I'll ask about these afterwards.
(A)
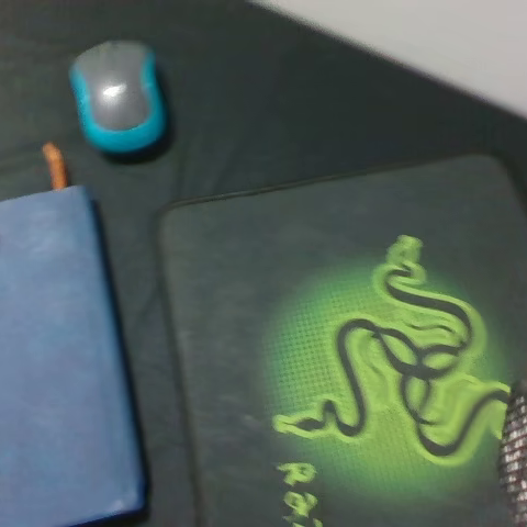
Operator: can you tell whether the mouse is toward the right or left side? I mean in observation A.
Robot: Left.
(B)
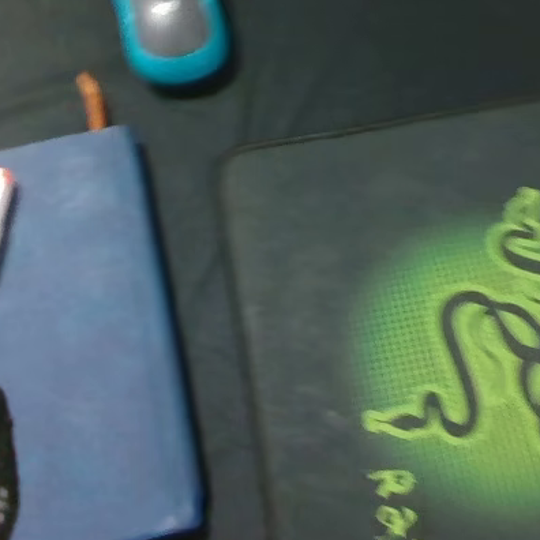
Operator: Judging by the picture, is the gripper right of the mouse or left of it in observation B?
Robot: Right.
